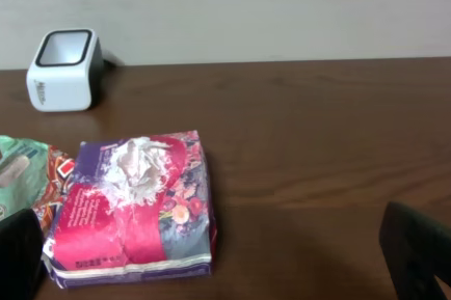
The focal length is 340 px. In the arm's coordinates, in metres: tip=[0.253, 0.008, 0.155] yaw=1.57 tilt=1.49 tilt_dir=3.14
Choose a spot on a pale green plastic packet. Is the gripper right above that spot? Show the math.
Pale green plastic packet: pixel (17, 187)
Spot straight below the gripper: below the picture
Gap right in the picture ~ -0.181 m
Gap up in the picture ~ 0.170 m
Picture right, in the arm's axes = (cos(yaw), sin(yaw)) = (cos(1.57), sin(1.57)) = (0.001, 1.000)
Picture up, in the arm's axes = (-sin(yaw), cos(yaw)) = (-1.000, 0.001)
Move = gap right * picture right + gap up * picture up = -0.181 * (0.001, 1.000) + 0.170 * (-1.000, 0.001) = (-0.170, -0.181) m
Target = tip + move = (0.253, 0.008) + (-0.170, -0.181) = (0.083, -0.173) m
Length of the move = sqrt((-0.170)**2 + (-0.181)**2) = 0.248 m
Lined up (within 0.02 m)? 0.248 >= 0.02, so no
